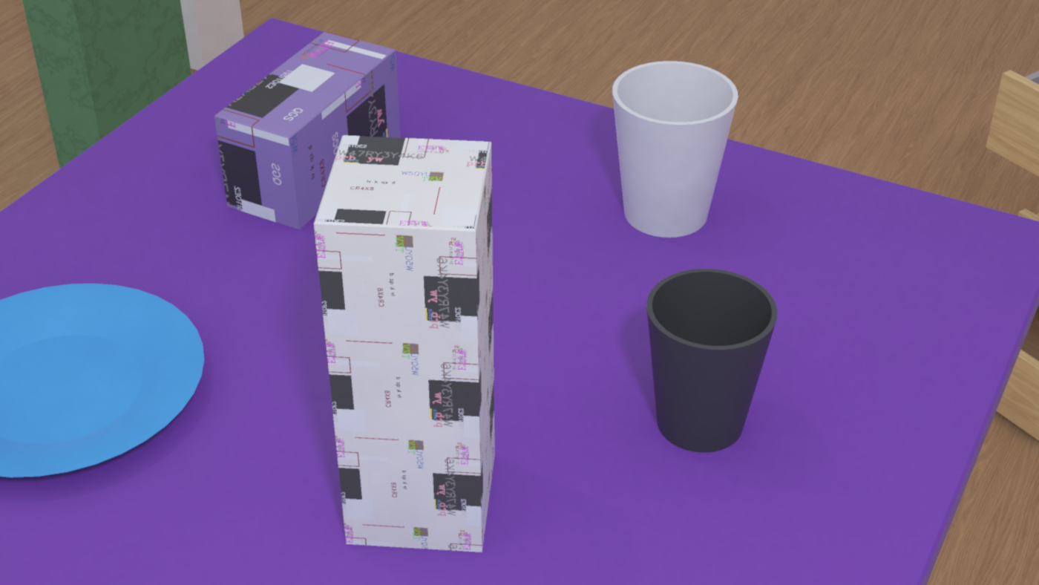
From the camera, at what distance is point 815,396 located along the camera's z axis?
2.854ft

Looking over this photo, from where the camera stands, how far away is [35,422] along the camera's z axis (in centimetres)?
84.5

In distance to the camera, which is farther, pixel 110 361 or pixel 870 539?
pixel 110 361

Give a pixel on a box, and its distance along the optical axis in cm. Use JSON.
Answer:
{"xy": [304, 125], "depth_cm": 96.7}

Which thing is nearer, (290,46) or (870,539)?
(870,539)

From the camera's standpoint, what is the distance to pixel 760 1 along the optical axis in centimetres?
271.9

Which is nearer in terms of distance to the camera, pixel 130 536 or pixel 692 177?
pixel 130 536

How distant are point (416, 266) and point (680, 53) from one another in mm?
1971

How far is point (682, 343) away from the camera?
777 mm

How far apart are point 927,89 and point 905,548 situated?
1822 mm

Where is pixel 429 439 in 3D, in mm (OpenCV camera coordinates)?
(-44, 71, 726)

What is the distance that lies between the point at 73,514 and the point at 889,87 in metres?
1.939

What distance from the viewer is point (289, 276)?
3.149ft

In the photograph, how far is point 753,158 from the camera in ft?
3.514

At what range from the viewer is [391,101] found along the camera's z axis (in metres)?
1.063

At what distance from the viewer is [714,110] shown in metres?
0.987

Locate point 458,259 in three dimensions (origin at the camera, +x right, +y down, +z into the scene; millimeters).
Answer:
(-27, -15, 658)

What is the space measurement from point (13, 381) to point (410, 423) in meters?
0.287
